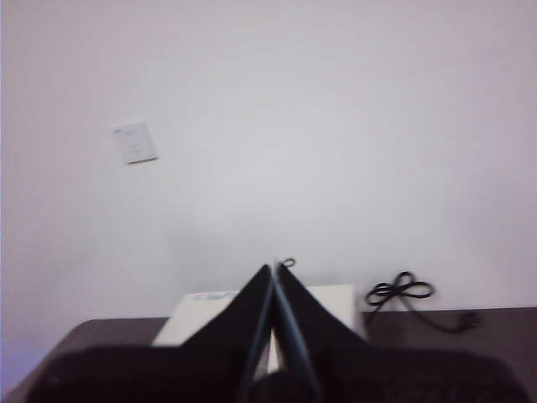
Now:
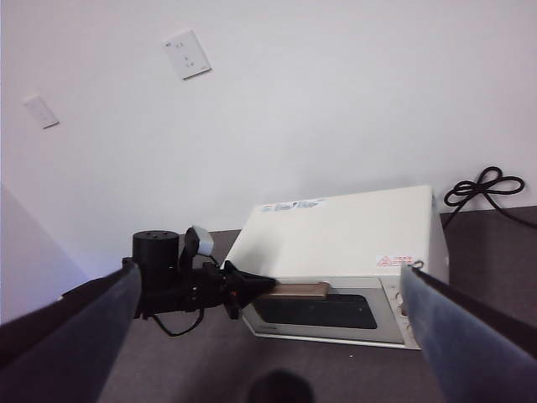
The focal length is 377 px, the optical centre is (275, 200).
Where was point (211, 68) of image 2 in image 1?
[157, 156]
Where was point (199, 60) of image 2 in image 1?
[146, 148]
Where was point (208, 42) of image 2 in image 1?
[158, 134]
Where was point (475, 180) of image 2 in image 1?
[392, 283]
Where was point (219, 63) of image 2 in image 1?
[166, 153]
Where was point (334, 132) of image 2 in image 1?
[269, 227]
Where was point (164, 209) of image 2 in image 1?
[81, 292]
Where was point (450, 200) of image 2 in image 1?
[370, 299]
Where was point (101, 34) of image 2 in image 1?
[49, 113]
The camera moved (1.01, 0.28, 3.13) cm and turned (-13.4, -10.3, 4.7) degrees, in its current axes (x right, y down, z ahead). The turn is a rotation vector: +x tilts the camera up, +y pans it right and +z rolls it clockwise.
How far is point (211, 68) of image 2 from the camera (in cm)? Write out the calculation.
Match in image 1: (157, 156)
Lens distortion: small
Without the rotation = (157, 156) rotated by (13.4, 10.3, -4.7) degrees = (217, 73)
Parallax in x = 217 − 211 = 6 px, too small to triangulate
Depth by eye ≈ 83.7 cm
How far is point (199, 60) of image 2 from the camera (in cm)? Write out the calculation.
Match in image 1: (146, 148)
Lens distortion: small
Without the rotation = (146, 148) rotated by (13.4, 10.3, -4.7) degrees = (206, 66)
Parallax in x = 206 − 199 = 7 px, too small to triangulate
Depth by eye ≈ 83.4 cm
